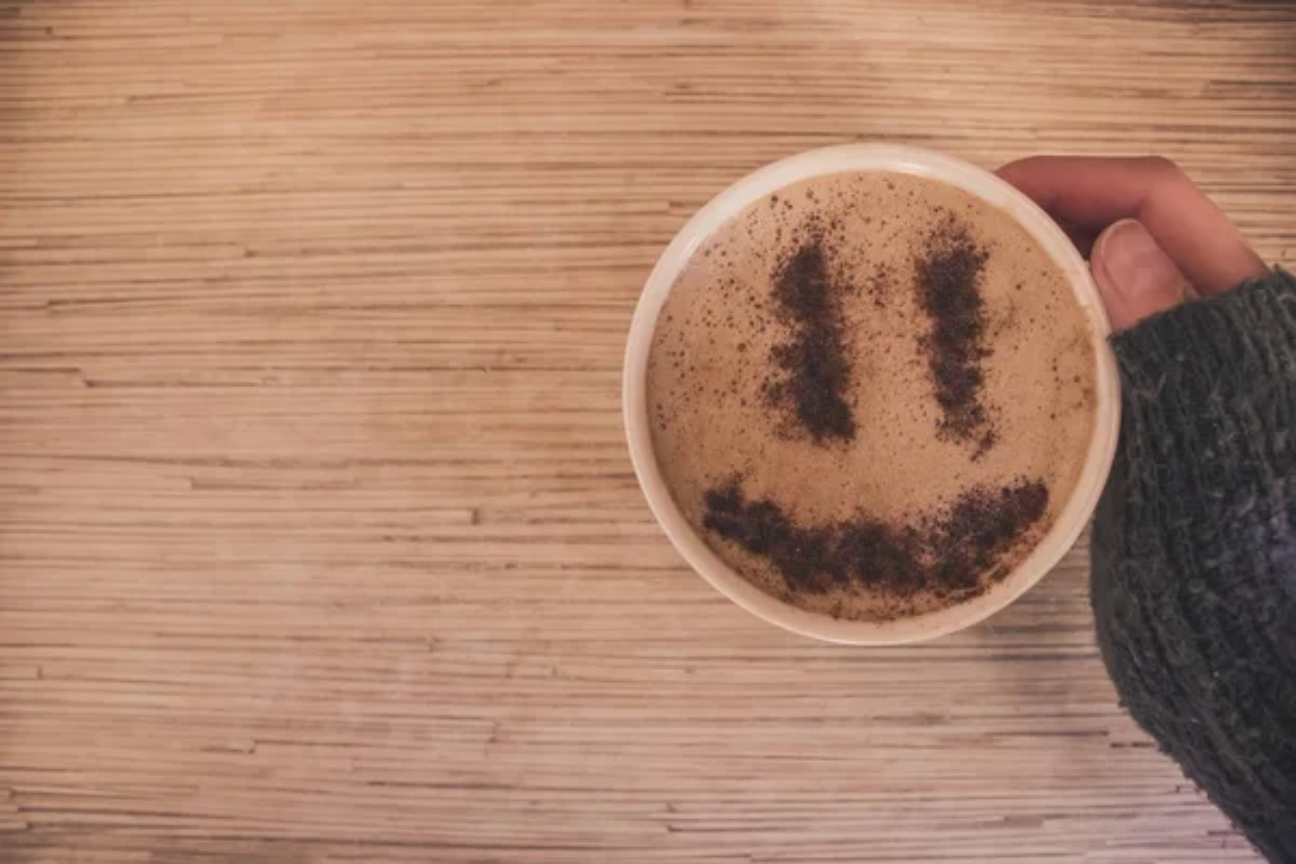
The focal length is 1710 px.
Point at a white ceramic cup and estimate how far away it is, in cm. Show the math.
Location: (908, 167)
Endpoints: (791, 158), (951, 629)
Size in pixels = √((951 − 791)² + (629 − 158)²) = 497 px
Physical size ≈ 9.5 cm
Distance from the camera = focal length × physical size / size in pixels = 1710 × 9.5 / 497 = 32.7 cm
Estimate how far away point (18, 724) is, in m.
0.384
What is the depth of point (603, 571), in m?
0.378
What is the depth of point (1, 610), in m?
0.387
